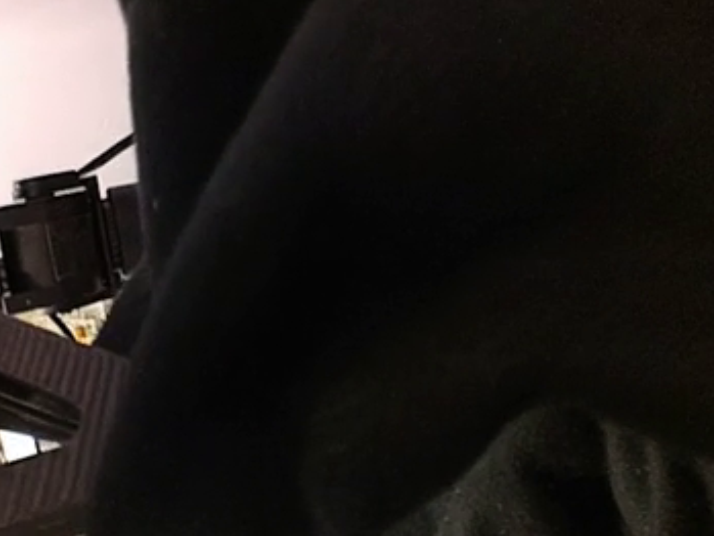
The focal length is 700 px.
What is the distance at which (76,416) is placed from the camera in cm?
8.6

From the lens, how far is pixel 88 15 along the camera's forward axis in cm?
52.8

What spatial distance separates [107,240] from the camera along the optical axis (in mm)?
434

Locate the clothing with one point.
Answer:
(612, 140)

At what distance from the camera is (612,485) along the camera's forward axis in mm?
141

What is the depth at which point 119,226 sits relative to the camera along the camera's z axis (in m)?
0.43

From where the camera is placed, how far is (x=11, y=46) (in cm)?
51.8

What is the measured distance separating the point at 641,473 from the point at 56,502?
11.0 centimetres

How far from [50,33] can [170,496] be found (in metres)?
0.56

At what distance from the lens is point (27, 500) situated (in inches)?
2.94

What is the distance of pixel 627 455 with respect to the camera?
13.4 centimetres

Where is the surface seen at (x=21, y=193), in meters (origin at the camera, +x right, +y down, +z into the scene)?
(-0.204, -0.048, 0.394)

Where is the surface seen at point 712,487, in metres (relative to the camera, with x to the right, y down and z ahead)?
(0.067, 0.040, 0.115)

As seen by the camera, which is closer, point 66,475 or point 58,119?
point 66,475
